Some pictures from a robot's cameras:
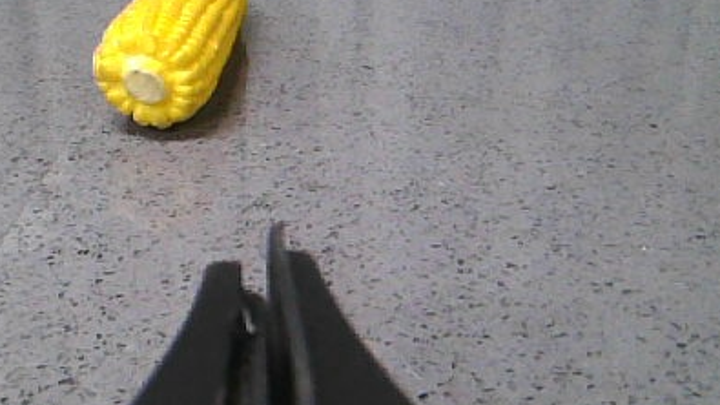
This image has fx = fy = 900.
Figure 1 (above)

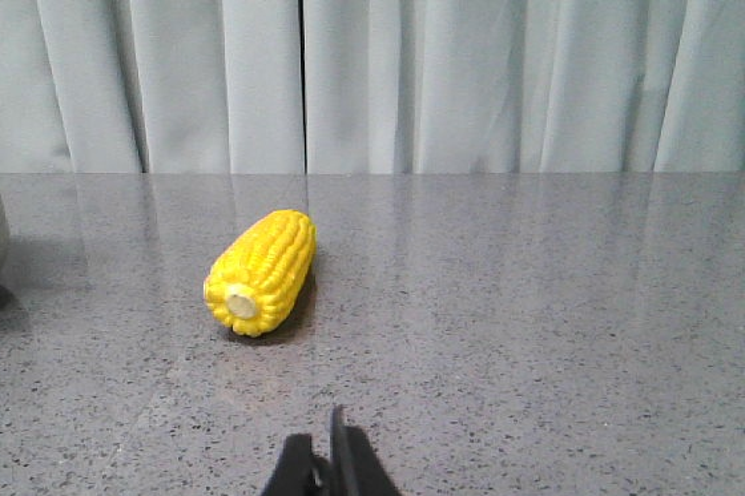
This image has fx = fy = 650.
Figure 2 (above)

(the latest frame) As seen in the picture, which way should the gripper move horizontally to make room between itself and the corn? right
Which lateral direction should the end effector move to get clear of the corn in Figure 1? right
